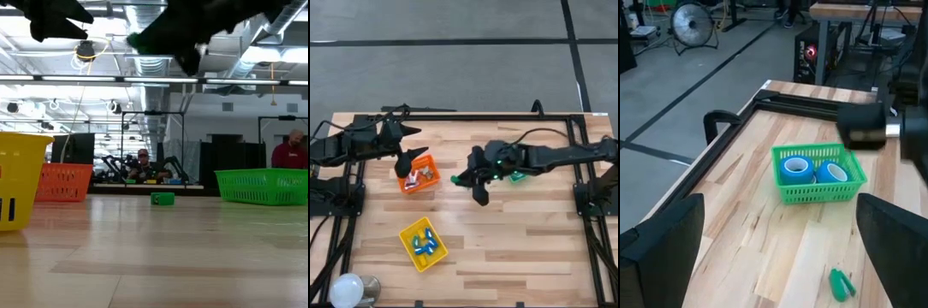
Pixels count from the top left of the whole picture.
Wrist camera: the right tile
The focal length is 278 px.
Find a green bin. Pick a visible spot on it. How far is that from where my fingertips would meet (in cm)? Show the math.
Where the fingertips would meet: pixel (782, 205), depth ≈ 11.0 cm
Green bin: pixel (782, 190), depth ≈ 46.5 cm
Ahead = object depth − fingertip depth = 46.5 − 11.0 = 35.5 cm
Right of the fingertips ≈ 3.4 cm
Down from the fingertips ≈ 3.7 cm
Straight-line distance = √(ahead² + right² + down²) = √(35.5² + 3.4² + 3.7²) = 35.9 cm
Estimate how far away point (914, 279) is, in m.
0.074
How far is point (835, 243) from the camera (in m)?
0.431
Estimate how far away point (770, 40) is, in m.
4.014
